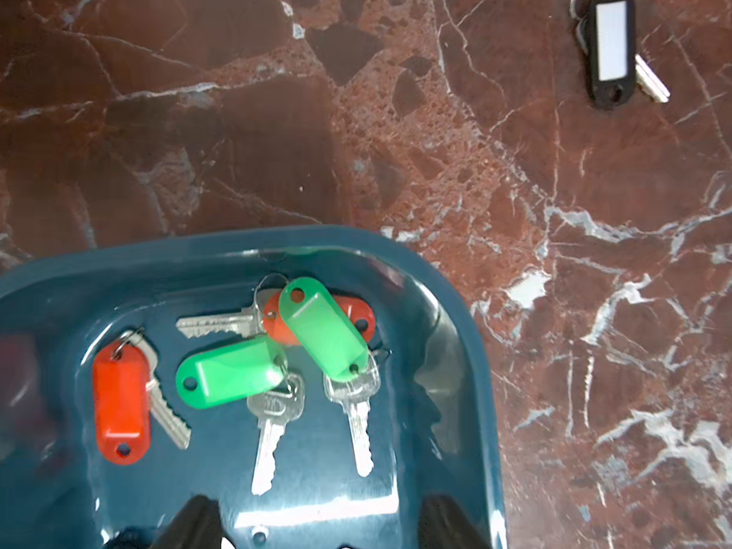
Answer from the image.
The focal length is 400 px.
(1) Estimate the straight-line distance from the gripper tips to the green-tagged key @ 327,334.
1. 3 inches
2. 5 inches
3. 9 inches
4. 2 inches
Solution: 1
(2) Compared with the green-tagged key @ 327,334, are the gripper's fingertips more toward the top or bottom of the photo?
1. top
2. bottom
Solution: 2
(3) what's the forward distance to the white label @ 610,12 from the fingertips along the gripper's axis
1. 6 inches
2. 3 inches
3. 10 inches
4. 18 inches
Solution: 1
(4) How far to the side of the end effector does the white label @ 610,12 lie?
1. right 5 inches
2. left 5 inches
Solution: 1
